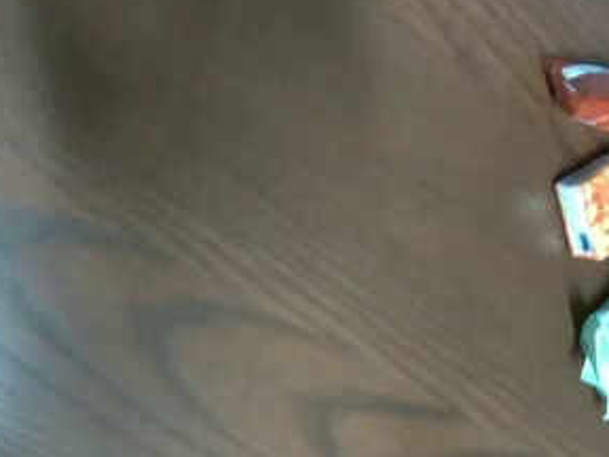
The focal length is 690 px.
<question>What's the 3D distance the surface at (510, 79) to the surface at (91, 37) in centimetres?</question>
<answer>roughly 25.0 cm</answer>
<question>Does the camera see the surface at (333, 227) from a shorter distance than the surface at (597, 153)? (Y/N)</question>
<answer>Y</answer>
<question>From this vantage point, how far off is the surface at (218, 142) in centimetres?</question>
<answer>roughly 35.7 cm</answer>
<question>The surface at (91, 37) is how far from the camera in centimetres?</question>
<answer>roughly 32.8 cm</answer>
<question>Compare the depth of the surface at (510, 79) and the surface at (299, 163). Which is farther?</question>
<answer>the surface at (510, 79)</answer>
